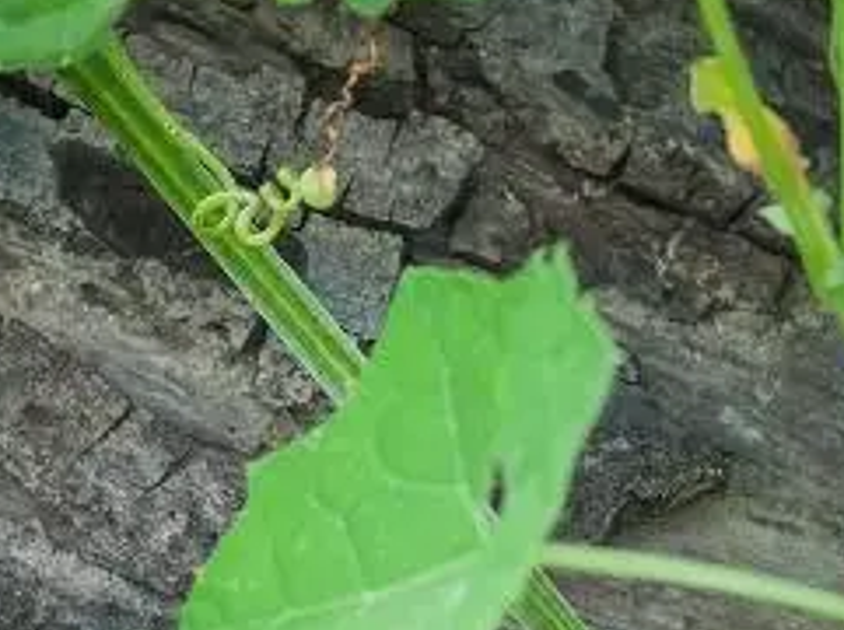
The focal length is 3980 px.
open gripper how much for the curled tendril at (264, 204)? Approximately 0.8 centimeters.
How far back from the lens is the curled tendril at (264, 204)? The camera is 55.9 centimeters from the curled tendril at (264, 204).
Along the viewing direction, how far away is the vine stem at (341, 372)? That's 54.0 centimeters.
